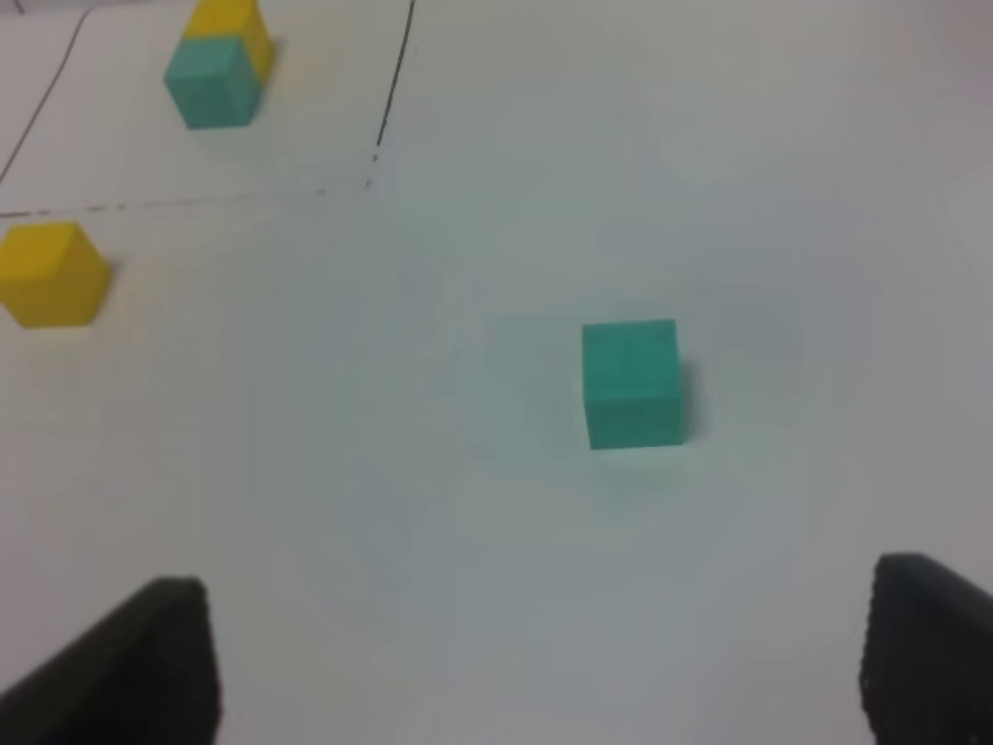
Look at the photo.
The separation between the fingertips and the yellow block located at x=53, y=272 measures 441 millimeters.
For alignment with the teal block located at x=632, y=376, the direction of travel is right.
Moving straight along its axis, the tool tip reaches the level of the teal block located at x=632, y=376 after 261 millimeters.
